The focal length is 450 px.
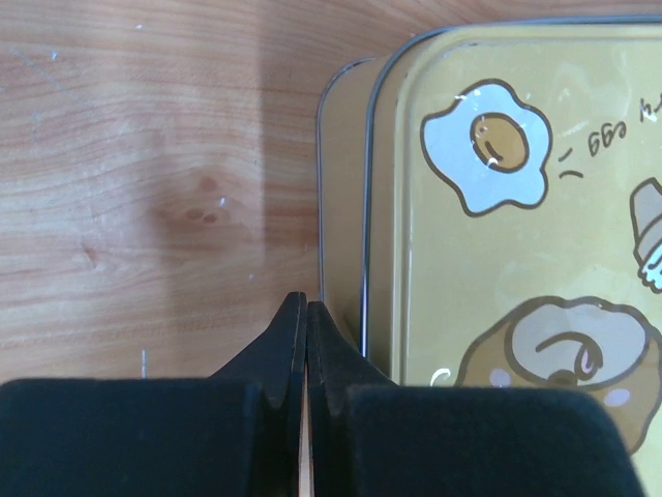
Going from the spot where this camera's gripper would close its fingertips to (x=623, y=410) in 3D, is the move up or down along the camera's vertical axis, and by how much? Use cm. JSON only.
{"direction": "down", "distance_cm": 3.1}

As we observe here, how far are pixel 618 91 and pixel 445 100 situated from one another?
4.7 centimetres

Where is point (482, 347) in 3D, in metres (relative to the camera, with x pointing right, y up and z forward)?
(0.040, -0.026, 0.120)

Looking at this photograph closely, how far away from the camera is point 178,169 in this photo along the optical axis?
140 millimetres

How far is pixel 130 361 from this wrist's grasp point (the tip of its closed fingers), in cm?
6.4

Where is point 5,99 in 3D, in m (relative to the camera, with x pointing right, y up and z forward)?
(-0.092, 0.042, 0.121)

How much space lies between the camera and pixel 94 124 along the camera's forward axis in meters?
0.129

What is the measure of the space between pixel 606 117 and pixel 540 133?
0.063 feet

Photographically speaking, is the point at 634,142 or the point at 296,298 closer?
the point at 634,142

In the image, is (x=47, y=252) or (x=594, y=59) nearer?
(x=594, y=59)

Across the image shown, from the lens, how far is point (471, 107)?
0.104 metres

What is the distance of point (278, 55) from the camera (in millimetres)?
141

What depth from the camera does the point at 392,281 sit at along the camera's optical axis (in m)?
0.110

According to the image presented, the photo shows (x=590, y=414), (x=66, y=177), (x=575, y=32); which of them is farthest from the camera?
(x=66, y=177)

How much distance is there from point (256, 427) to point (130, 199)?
12.1 cm

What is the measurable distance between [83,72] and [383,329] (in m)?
0.112

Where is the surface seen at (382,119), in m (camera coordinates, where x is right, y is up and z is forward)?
(0.012, 0.030, 0.106)

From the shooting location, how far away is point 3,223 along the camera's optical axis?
0.420ft

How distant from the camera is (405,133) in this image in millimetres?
102

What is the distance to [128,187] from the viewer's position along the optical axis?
13.7 cm

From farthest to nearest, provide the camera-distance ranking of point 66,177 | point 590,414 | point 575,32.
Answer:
point 66,177 > point 575,32 > point 590,414

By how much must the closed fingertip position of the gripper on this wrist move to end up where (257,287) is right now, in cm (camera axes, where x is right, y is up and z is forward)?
(-1.8, 0.6, 0.9)

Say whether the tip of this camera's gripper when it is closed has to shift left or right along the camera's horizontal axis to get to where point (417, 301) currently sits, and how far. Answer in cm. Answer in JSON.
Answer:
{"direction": "right", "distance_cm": 3.0}

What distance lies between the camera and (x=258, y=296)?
0.523ft

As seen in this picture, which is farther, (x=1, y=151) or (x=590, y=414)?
(x=1, y=151)

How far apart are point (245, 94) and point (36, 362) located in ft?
0.365
